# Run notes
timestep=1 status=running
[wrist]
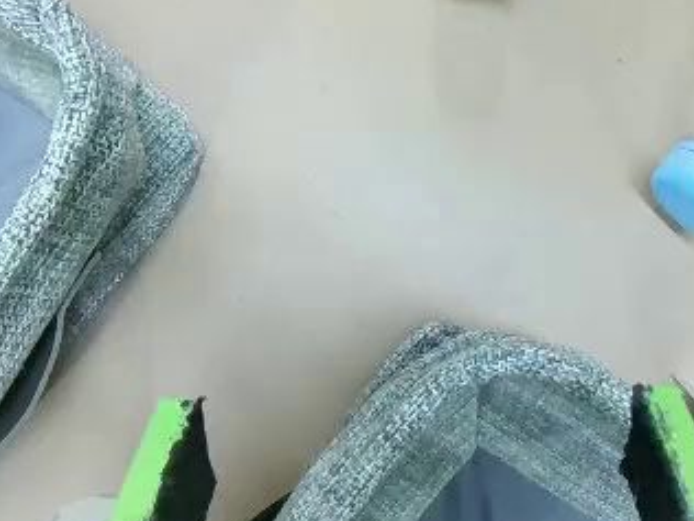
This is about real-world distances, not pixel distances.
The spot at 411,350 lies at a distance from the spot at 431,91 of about 0.09 m.
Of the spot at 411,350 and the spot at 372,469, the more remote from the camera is the spot at 411,350.
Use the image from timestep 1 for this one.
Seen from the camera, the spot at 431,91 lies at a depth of 0.27 m.
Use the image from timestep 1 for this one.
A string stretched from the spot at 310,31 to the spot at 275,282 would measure 0.09 m.
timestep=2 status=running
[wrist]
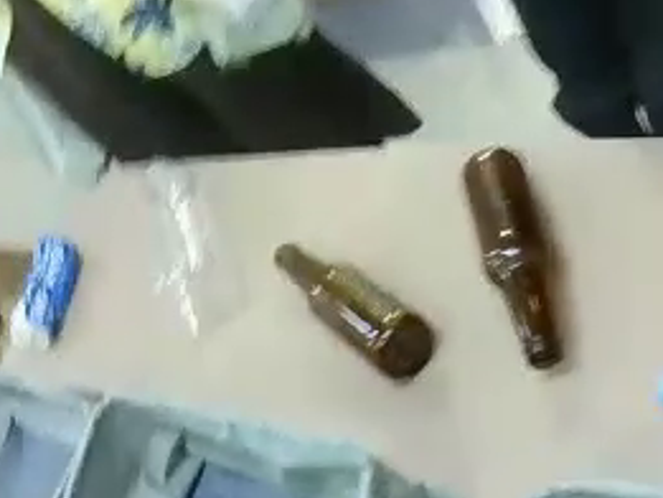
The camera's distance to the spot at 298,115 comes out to 1.26 m.
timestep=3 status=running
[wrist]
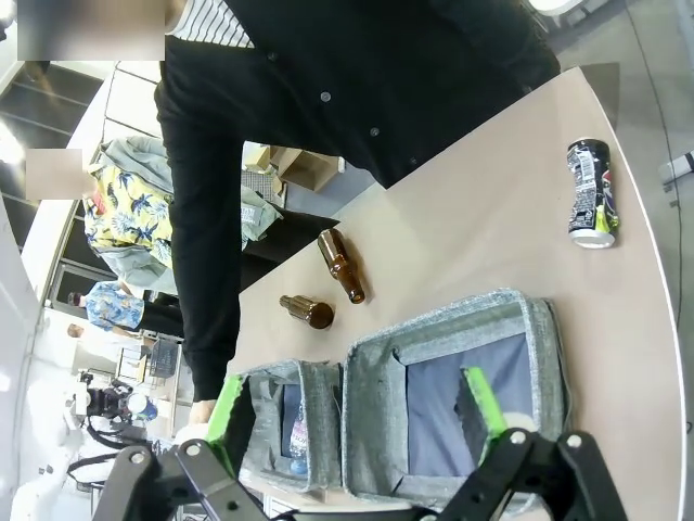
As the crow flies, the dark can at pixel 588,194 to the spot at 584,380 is 0.19 m.
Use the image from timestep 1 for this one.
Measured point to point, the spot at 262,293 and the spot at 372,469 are 0.10 m apart.
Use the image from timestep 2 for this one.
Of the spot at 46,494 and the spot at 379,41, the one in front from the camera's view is the spot at 46,494.
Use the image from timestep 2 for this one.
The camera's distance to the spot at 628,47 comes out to 0.69 m.
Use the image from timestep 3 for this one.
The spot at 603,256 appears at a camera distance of 0.35 m.
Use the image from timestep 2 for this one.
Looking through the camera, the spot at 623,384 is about 0.59 m away.
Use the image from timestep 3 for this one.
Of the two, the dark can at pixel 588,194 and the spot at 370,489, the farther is the spot at 370,489.
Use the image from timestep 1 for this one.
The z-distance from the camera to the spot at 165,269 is 0.26 m.
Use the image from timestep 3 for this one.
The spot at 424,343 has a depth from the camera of 0.52 m.
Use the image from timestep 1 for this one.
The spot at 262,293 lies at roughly 0.26 m from the camera.
